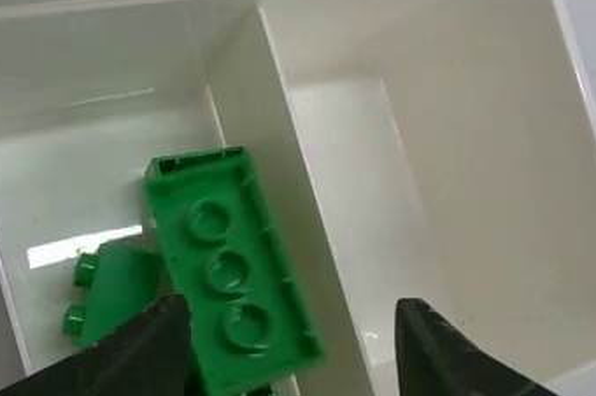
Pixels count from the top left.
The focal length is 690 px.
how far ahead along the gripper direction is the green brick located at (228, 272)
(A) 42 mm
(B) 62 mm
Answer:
(A) 42 mm
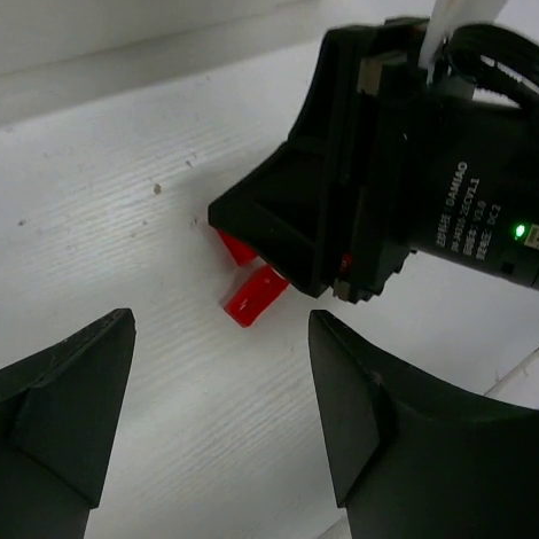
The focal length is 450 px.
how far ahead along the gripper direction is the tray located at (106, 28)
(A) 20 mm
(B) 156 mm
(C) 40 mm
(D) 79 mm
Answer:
(B) 156 mm
